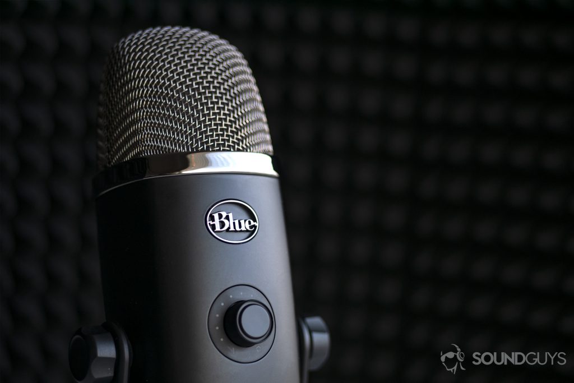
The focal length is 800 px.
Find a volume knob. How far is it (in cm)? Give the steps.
Position in the image: (248, 322)
Edge pixels: (225, 329), (271, 316)
Size in the image = √((271 - 225)² + (329 - 316)²) = 48 px
Real size ≈ 2.1 cm
Distance = focal length × real size / size in the image = 800 × 2.1 / 48 = 35.0 cm
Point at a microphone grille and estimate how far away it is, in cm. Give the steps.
Position in the image: (177, 97)
Edge pixels: (100, 96), (260, 99)
Size in the image = √((260 - 100)² + (99 - 96)²) = 160 px
Real size ≈ 7.4 cm
Distance = focal length × real size / size in the image = 800 × 7.4 / 160 = 37.0 cm
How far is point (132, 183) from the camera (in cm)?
35.9
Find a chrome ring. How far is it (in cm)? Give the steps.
Position in the image: (183, 167)
Edge pixels: (93, 179), (272, 160)
Size in the image = √((272 - 93)² + (179 - 160)²) = 180 px
Real size ≈ 8.0 cm
Distance = focal length × real size / size in the image = 800 × 8.0 / 180 = 35.6 cm
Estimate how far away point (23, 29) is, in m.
0.539
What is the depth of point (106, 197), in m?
0.373
